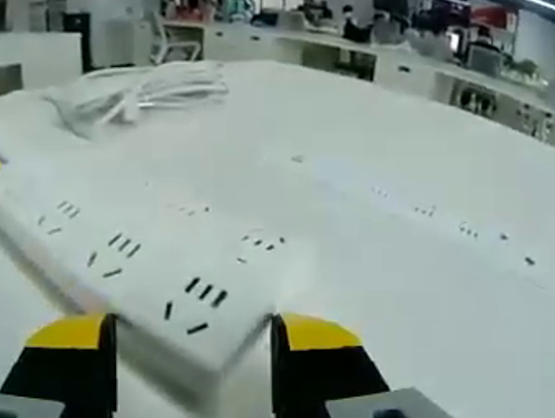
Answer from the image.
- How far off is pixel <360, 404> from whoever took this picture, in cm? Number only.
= 6.6
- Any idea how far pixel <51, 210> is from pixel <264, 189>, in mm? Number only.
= 154
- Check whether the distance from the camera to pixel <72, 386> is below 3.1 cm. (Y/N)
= N
